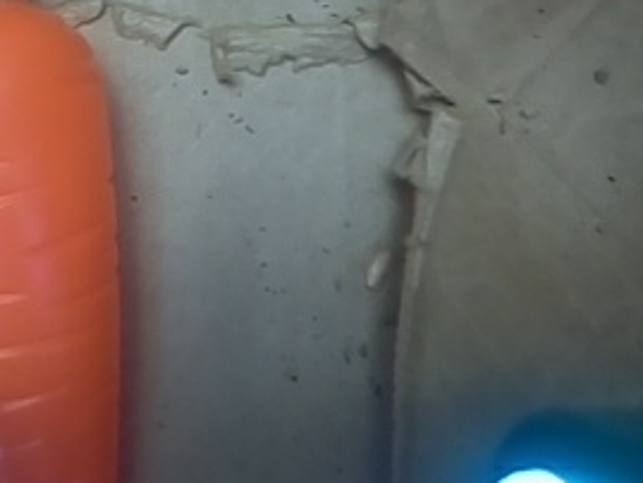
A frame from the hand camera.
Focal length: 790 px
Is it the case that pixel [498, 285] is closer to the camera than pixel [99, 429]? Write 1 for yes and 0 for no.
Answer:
0
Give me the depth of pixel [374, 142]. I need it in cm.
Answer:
roughly 11.4 cm
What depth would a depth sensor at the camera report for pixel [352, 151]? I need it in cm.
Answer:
roughly 11.3 cm
